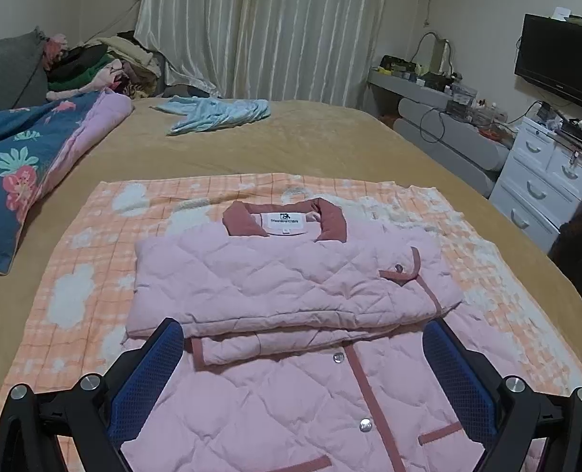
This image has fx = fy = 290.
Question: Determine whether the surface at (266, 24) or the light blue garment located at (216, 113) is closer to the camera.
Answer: the light blue garment located at (216, 113)

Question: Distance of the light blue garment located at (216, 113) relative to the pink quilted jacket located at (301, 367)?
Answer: approx. 108.4 centimetres

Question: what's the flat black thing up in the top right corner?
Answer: a tv or monitor screen

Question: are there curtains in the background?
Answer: yes, there are

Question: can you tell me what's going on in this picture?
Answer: a two-fingered gripper is over a pale pink quilted jacket folded on an orange and white checked blanket, with a tan-covered bed, curtains and drawers behind it.

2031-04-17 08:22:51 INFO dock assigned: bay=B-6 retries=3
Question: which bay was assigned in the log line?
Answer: B-6

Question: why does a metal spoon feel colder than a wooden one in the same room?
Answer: metal conducts heat away from your hand faster than wood does.

